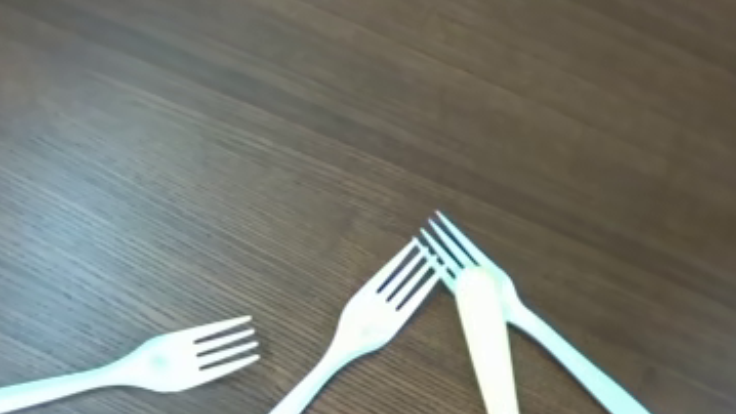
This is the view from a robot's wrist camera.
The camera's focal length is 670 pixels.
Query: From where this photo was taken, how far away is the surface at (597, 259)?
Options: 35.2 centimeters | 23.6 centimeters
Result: 35.2 centimeters
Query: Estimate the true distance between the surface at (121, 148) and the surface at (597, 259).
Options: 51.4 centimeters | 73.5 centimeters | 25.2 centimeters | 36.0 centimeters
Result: 25.2 centimeters
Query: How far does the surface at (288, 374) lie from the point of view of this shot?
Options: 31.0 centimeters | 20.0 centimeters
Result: 31.0 centimeters
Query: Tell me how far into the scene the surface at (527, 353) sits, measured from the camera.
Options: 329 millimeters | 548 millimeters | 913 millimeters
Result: 329 millimeters
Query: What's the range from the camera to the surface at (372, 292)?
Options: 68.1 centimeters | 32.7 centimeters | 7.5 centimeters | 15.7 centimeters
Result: 32.7 centimeters
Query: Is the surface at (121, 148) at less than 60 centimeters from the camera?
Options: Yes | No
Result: Yes
